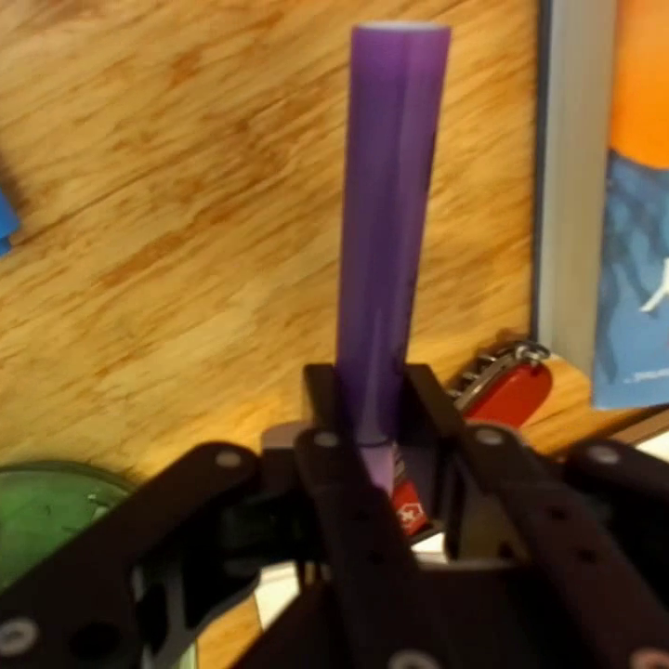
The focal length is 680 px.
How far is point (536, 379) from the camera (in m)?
0.21
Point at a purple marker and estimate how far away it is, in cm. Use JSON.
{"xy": [399, 49], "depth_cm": 11.6}
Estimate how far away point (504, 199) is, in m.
0.20
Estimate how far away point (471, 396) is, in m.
0.21
